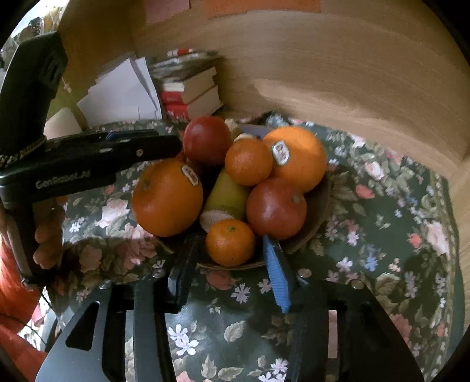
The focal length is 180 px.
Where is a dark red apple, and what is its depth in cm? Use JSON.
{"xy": [208, 137], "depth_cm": 14.6}
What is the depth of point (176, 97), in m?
0.27
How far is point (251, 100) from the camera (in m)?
0.32
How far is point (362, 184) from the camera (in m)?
0.18
